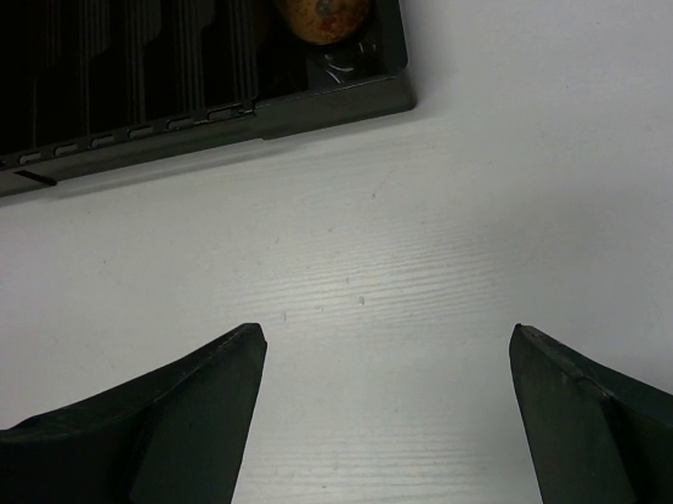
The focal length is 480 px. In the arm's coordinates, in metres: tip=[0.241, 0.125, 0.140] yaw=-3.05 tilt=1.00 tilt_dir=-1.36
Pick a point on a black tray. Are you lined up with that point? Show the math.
Black tray: pixel (128, 69)
Where the gripper would land if it went straight down: (433, 333)
Error right in the image: about -0.219 m
Error up in the image: about 0.193 m
Image right, in the arm's axes = (cos(yaw), sin(yaw)) = (cos(-3.05), sin(-3.05)) = (-0.996, -0.091)
Image up, in the arm's axes = (-sin(yaw), cos(yaw)) = (0.091, -0.996)
Move = error right * image right + error up * image up = -0.219 * (-0.996, -0.091) + 0.193 * (0.091, -0.996) = (0.236, -0.172) m
New position = tip + move = (0.241, 0.125) + (0.236, -0.172) = (0.477, -0.047) m
Distance to move = sqrt(0.236^2 + (-0.172)^2) = 0.292 m
Lined up (within 0.02 m)? 0.292 >= 0.02, so no
